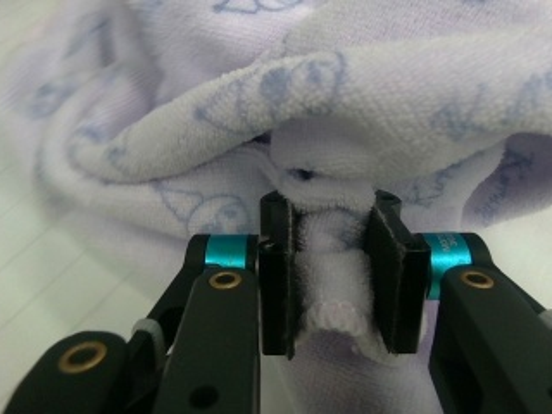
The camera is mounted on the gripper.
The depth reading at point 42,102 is 17 centimetres.
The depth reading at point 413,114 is 7 centimetres.
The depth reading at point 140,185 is 12 centimetres.
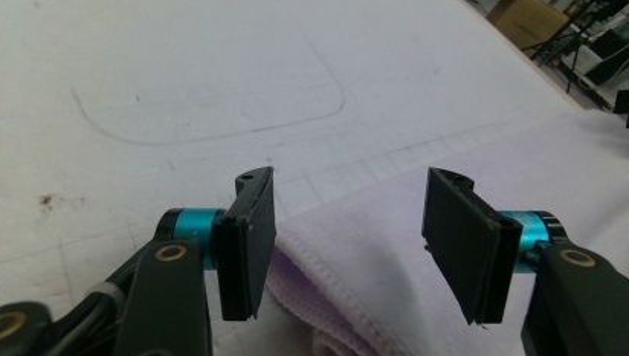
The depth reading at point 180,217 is 8 centimetres.
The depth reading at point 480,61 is 35 centimetres.
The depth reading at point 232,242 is 7 centimetres.
